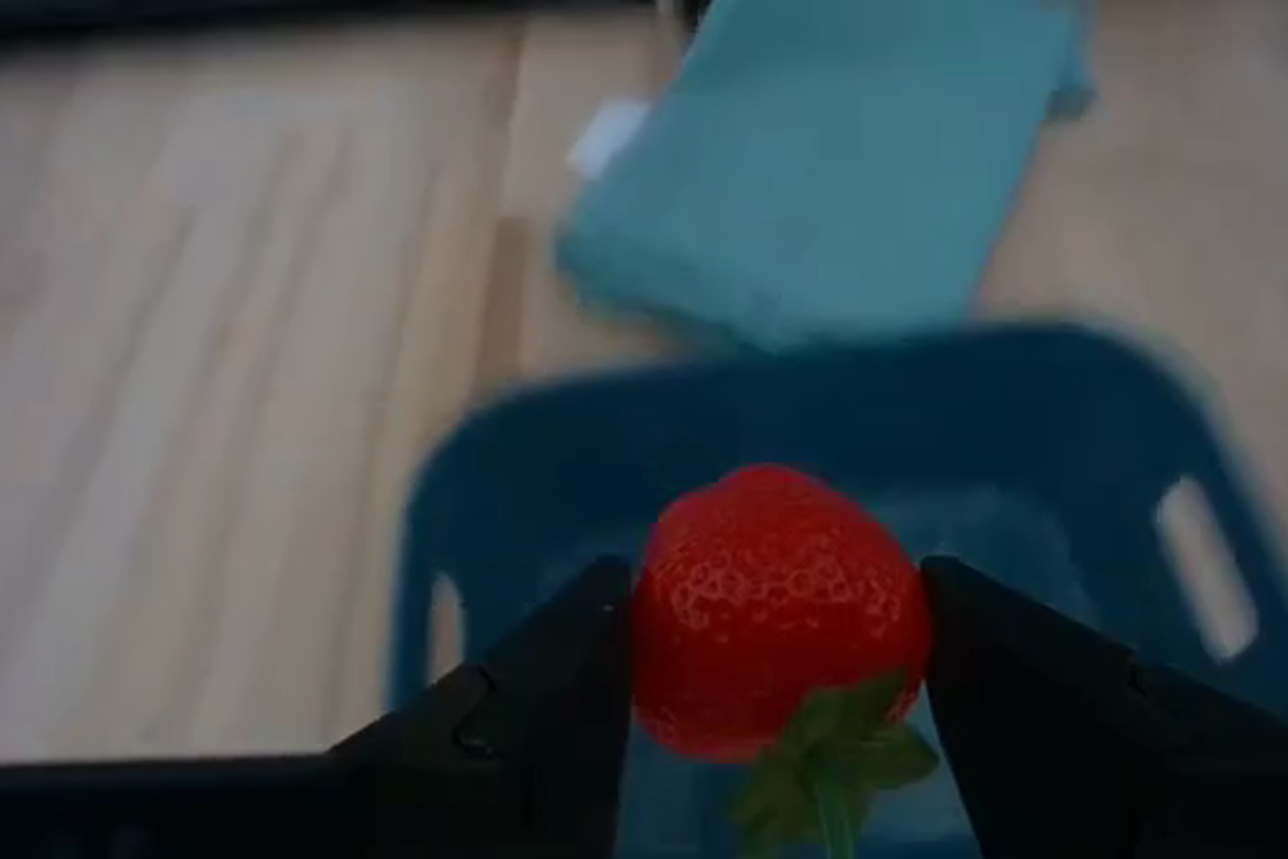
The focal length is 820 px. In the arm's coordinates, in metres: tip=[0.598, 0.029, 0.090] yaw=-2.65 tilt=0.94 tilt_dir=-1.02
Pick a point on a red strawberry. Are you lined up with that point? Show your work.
Red strawberry: pixel (777, 611)
Going straight down, the gripper lands at: (779, 601)
Gap right in the picture: about -0.001 m
Gap up in the picture: about -0.008 m
Picture right, in the arm's axes = (cos(yaw), sin(yaw)) = (cos(-2.65), sin(-2.65)) = (-0.882, -0.472)
Picture up, in the arm's axes = (-sin(yaw), cos(yaw)) = (0.472, -0.882)
Move = gap right * picture right + gap up * picture up = -0.001 * (-0.882, -0.472) + (-0.008) * (0.472, -0.882) = (-0.003, 0.008) m
Target = tip + move = (0.598, 0.029) + (-0.003, 0.008) = (0.595, 0.037) m
Length of the move = sqrt((-0.003)^2 + 0.008^2) = 0.009 m
Lined up (within 0.02 m)? 0.009 < 0.02, so yes
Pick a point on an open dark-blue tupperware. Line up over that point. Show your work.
Open dark-blue tupperware: pixel (1028, 453)
Going straight down, the gripper lands at: (779, 601)
Gap right in the picture: about 0.064 m
Gap up in the picture: about 0.067 m
Picture right, in the arm's axes = (cos(yaw), sin(yaw)) = (cos(-2.65), sin(-2.65)) = (-0.882, -0.472)
Picture up, in the arm's axes = (-sin(yaw), cos(yaw)) = (0.472, -0.882)
Move = gap right * picture right + gap up * picture up = 0.064 * (-0.882, -0.472) + 0.067 * (0.472, -0.882) = (-0.025, -0.089) m
Target = tip + move = (0.598, 0.029) + (-0.025, -0.089) = (0.573, -0.060) m
Length of the move = sqrt((-0.025)^2 + (-0.089)^2) = 0.092 m
Lined up before the move (within 0.02 m)? 0.092 >= 0.02, so no
